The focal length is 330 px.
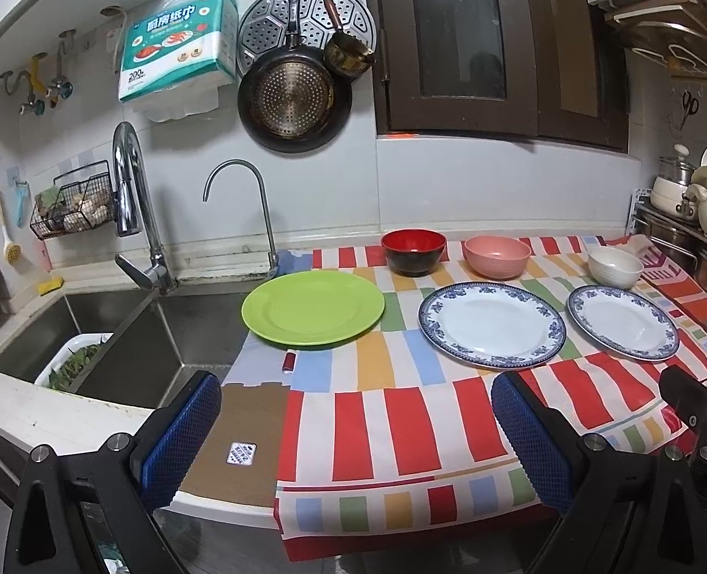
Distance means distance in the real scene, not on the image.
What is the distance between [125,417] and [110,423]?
23 millimetres

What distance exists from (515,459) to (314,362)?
0.798ft

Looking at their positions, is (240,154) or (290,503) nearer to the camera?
(290,503)

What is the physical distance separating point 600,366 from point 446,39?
25.47 inches

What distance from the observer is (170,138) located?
1.835 ft

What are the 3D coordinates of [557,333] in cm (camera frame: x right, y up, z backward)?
(26.5, -6.2, -36.4)

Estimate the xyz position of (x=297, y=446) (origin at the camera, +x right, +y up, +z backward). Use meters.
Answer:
(-0.051, -0.145, -0.269)

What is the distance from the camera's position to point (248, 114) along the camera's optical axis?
0.521m

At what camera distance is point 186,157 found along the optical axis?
22.88 inches

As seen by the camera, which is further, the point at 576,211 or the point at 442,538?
the point at 576,211

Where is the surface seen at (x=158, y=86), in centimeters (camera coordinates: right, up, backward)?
(-33.3, 33.7, -40.4)

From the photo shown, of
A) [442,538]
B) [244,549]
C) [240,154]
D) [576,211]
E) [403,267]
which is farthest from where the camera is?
[576,211]

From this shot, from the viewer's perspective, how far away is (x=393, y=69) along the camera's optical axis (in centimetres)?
55.8

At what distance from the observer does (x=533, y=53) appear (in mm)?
446

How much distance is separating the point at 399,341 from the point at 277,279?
242 mm

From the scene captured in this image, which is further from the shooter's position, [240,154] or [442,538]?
[240,154]

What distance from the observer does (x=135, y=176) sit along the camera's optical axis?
1.642 feet

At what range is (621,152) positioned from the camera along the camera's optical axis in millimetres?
616

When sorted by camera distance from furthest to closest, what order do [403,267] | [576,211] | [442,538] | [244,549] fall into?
1. [576,211]
2. [403,267]
3. [244,549]
4. [442,538]

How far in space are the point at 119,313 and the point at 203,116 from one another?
1.715 feet

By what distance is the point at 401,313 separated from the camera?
0.461 m

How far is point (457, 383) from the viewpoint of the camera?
0.330m
